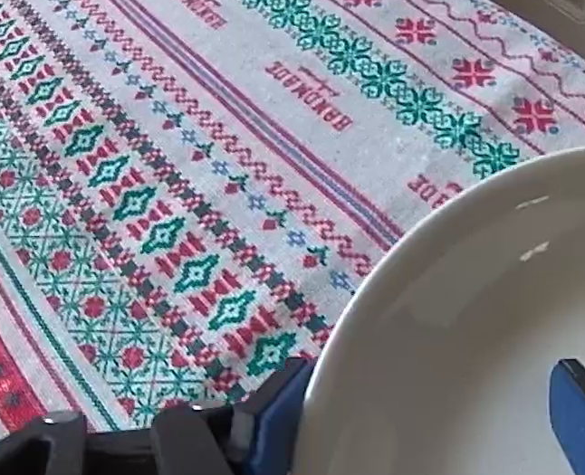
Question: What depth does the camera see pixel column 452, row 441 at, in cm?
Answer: 15.2

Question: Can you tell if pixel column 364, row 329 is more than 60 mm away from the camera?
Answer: Yes

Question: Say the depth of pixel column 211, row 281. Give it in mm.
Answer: 200

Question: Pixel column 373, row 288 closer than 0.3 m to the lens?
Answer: Yes

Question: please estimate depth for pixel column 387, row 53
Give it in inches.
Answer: 9.3

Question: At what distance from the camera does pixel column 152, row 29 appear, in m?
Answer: 0.258

